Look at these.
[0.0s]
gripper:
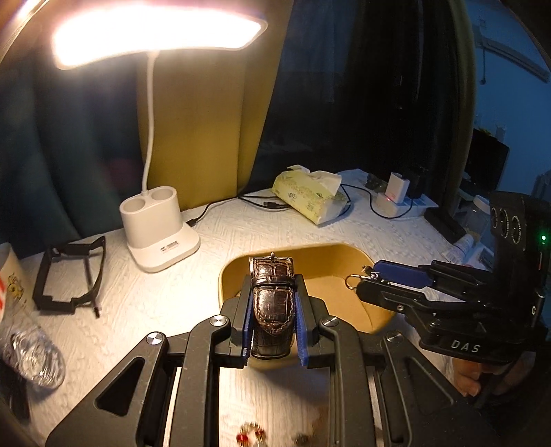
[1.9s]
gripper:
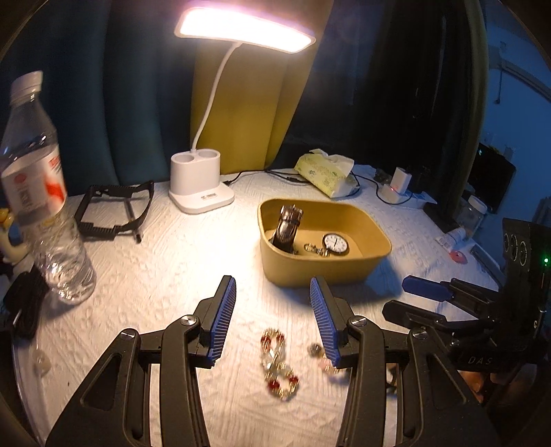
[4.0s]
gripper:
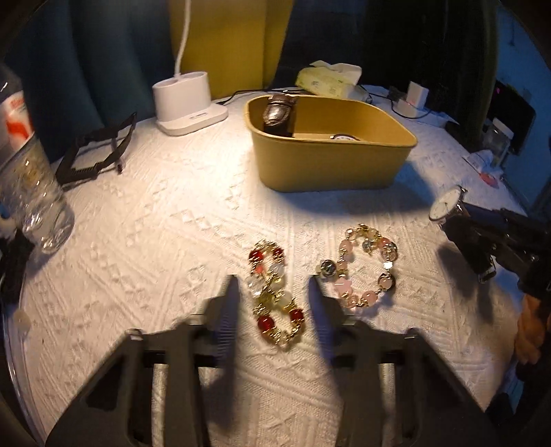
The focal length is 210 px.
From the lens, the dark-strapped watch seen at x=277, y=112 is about 15.1 cm away.
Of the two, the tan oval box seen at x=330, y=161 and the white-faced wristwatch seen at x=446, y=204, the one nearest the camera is the white-faced wristwatch.
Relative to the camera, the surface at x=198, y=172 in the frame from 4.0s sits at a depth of 20.0 cm.
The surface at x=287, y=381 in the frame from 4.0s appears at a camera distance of 9.1 cm.
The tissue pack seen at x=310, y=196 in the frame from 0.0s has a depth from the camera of 34.9 cm.
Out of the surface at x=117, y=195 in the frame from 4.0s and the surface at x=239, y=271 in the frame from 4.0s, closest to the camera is the surface at x=239, y=271 in the frame from 4.0s.
